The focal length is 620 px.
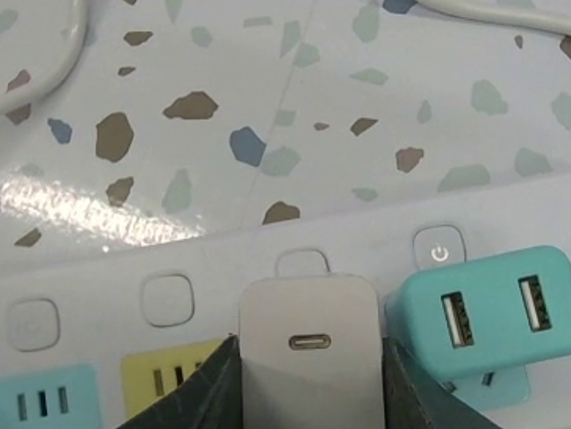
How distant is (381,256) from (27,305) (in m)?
0.109

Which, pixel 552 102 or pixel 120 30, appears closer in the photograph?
pixel 552 102

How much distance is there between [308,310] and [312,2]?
15.2 cm

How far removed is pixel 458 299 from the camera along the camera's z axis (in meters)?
0.137

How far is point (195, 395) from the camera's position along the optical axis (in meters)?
0.103

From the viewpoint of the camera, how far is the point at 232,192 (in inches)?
8.85

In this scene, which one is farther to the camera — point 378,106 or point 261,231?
point 378,106

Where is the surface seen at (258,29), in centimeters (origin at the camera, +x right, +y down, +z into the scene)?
(-1.0, -6.9, 24.0)

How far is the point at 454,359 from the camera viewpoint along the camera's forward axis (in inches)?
5.24

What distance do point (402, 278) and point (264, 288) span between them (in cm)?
6.9

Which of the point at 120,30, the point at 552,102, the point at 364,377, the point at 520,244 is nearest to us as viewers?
the point at 364,377

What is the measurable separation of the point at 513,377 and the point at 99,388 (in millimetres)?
121

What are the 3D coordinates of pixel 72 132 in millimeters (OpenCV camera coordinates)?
(-78, -30, 236)

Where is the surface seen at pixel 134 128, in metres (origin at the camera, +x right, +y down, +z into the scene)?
(-0.055, -0.031, 0.234)

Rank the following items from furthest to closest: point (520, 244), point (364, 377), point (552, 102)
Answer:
point (552, 102) → point (520, 244) → point (364, 377)

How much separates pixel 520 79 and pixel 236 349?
0.157 m

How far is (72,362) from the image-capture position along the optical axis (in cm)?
18.3

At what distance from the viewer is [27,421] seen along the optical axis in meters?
0.180

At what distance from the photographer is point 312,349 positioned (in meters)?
0.124

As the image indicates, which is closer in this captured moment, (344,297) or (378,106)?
(344,297)

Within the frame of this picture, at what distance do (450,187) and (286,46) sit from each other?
81 millimetres

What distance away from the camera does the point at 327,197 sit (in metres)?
0.221

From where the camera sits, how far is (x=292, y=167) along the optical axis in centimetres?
22.5
